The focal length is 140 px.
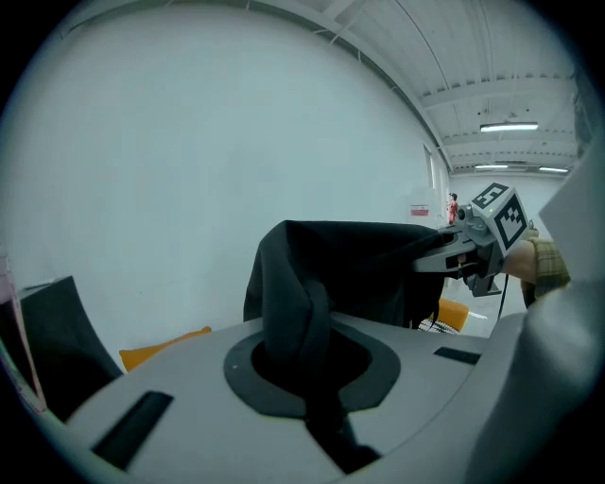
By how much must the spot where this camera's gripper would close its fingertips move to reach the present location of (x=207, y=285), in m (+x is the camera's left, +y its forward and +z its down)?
(0.355, 0.339, 0.103)

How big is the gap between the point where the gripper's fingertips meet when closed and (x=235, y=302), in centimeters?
51.9

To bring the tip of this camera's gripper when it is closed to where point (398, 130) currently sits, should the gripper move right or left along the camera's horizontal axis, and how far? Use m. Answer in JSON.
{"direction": "right", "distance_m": 1.024}

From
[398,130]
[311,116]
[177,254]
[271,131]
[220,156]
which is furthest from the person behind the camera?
[398,130]

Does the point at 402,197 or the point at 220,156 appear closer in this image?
the point at 220,156

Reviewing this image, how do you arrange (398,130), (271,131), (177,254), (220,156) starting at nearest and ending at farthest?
(177,254), (220,156), (271,131), (398,130)

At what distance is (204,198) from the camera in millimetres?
419

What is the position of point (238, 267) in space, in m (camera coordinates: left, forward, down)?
(0.244, 0.506, 0.095)

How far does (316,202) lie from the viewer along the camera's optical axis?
66.9cm

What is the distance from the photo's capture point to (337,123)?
69.4 cm

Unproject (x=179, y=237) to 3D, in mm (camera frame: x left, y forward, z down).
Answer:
(412, 386, -14)

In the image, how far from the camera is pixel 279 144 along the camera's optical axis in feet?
1.769

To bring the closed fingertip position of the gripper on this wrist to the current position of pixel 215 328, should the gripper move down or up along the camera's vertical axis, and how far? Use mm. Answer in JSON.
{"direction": "down", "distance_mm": 293}

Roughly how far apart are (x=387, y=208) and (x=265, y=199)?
970mm

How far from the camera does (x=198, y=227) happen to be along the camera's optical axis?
419 mm

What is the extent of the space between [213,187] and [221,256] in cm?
24.5

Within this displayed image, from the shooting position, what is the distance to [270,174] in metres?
0.538

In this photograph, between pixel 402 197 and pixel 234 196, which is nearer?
pixel 234 196

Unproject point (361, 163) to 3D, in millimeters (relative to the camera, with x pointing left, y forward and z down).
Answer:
(-379, 831, -518)

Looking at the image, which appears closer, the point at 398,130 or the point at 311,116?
the point at 311,116

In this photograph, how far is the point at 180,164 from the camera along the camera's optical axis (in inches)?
14.02

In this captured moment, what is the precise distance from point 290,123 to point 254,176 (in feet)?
1.082

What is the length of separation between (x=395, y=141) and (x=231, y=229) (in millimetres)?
1641

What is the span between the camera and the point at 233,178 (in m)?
0.463

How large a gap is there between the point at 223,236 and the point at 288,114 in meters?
0.623

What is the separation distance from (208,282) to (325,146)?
32.32 inches

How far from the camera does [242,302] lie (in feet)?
1.711
